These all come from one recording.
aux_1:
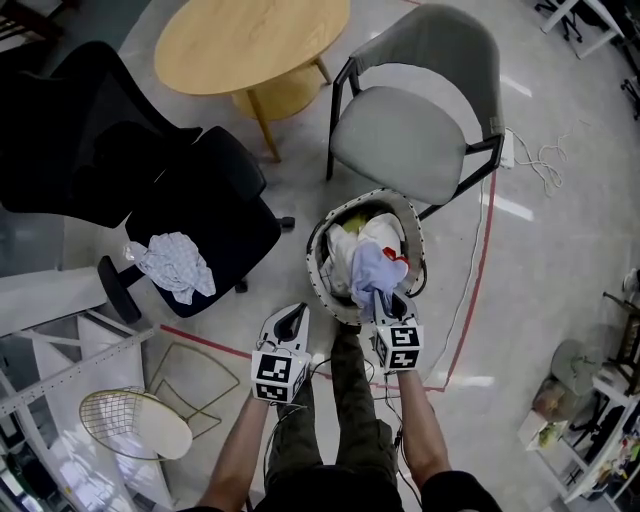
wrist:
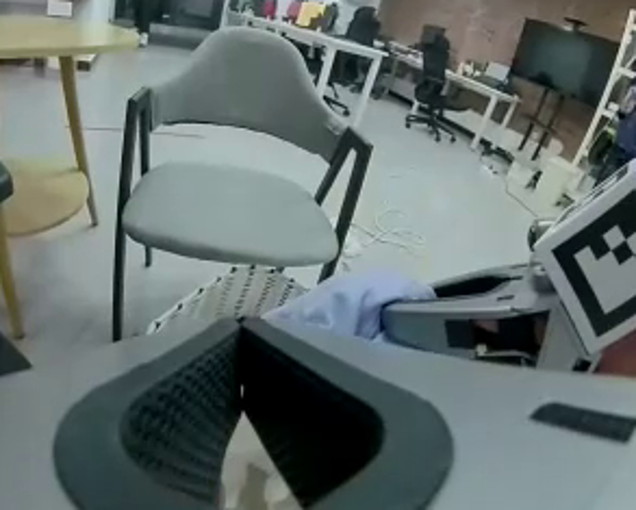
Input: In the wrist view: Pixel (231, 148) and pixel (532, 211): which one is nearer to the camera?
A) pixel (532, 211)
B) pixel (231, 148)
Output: B
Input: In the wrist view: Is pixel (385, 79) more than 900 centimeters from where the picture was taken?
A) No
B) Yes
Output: A
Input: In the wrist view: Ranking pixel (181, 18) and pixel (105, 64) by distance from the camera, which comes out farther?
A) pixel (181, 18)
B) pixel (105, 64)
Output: A
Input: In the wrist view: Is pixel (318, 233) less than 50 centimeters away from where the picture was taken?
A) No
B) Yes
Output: A
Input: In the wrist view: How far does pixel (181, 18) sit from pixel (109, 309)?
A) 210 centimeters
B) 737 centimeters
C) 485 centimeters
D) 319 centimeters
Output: C
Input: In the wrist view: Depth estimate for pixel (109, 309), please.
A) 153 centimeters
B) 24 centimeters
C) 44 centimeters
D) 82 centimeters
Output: D
